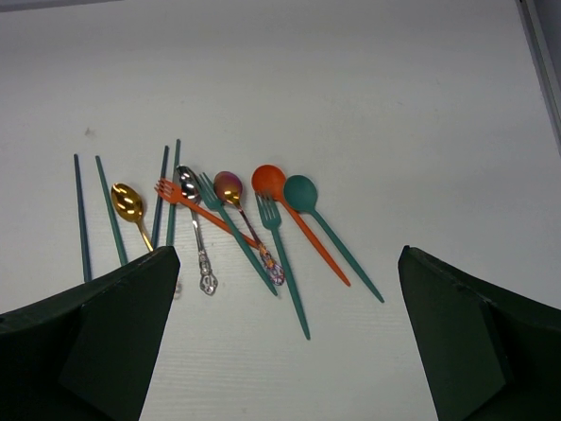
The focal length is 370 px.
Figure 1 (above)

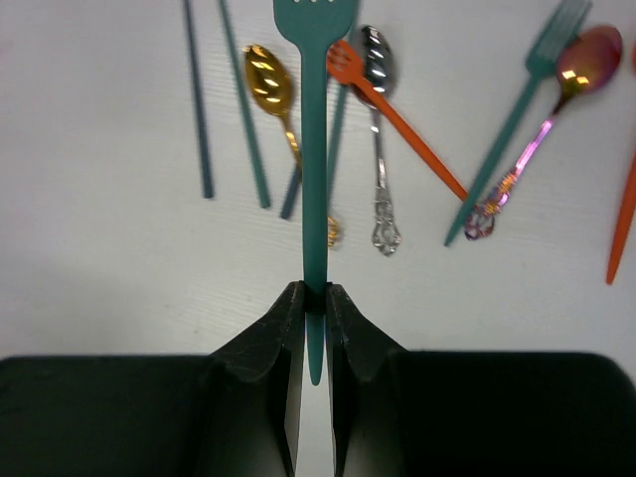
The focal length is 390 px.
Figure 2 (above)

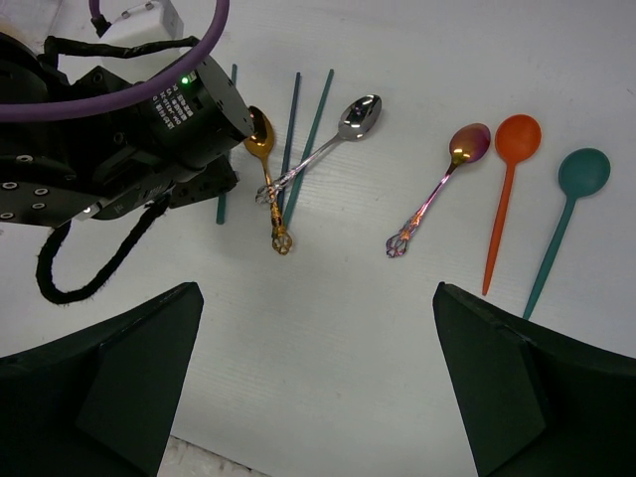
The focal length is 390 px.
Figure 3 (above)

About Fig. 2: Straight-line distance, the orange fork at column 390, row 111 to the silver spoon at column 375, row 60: 0.037 metres.
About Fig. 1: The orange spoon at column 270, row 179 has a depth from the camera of 0.453 metres.
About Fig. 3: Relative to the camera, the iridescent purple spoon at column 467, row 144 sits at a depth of 0.375 metres.
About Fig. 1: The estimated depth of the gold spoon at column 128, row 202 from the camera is 0.463 metres.
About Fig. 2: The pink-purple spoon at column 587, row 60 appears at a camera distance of 0.244 metres.
